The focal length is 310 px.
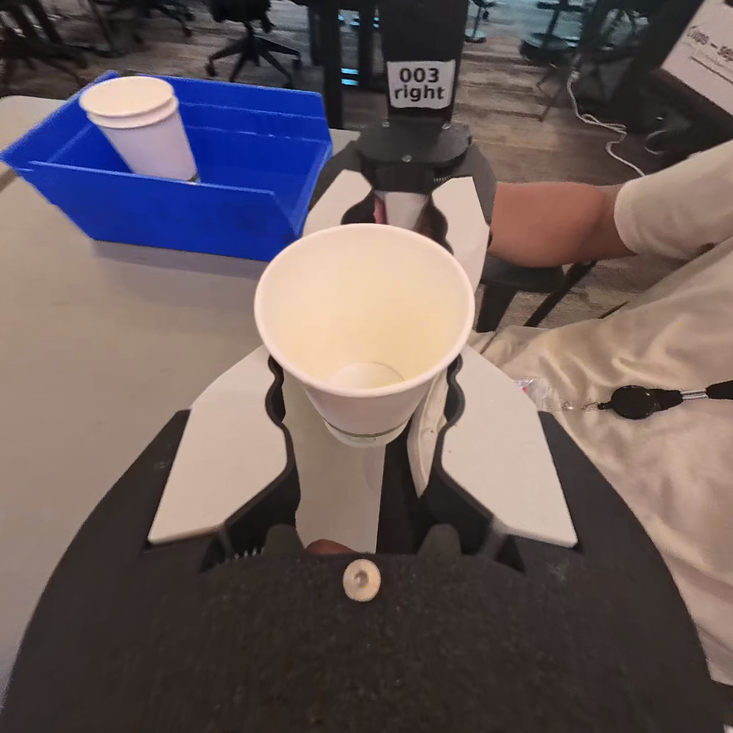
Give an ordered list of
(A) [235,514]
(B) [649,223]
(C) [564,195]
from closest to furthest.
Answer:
(A) [235,514], (B) [649,223], (C) [564,195]

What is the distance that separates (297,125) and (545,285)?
423mm

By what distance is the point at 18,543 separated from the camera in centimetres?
23.6

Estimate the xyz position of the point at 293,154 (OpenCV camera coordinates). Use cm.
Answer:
(-10.8, -31.3, 45.2)

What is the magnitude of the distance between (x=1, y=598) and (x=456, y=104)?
2.965 m

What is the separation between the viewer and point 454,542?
0.057m

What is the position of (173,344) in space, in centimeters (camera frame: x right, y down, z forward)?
(-20.5, -2.3, 32.6)

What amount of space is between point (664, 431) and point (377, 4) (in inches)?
14.38

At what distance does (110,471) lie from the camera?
263 millimetres

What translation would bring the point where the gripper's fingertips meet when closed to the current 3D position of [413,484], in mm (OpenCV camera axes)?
(58, 150, 224)

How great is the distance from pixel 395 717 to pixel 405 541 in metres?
0.353

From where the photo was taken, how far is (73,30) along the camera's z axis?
99.48 inches

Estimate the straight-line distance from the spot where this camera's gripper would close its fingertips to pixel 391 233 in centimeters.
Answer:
5.5

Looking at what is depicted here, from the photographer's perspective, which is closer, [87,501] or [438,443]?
[438,443]

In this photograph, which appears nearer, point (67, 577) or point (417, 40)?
point (67, 577)

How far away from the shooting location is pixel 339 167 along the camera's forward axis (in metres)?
0.199

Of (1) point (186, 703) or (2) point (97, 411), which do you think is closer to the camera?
(1) point (186, 703)

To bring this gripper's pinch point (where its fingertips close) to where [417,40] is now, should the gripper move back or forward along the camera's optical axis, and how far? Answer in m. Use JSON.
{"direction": "forward", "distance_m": 0.021}

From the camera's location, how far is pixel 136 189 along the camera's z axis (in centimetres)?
31.0

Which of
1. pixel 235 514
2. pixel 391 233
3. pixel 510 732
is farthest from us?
pixel 391 233

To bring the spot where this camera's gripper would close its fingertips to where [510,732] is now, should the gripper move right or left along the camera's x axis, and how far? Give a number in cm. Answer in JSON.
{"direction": "right", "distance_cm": 1.8}

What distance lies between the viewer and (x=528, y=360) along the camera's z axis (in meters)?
0.381

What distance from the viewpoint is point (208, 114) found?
16.71 inches

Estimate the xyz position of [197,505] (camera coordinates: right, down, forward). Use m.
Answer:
(-0.035, 0.029, 0.064)

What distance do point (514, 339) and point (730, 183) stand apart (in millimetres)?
247

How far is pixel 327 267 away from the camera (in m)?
0.151

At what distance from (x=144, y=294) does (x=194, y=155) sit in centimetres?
26.2
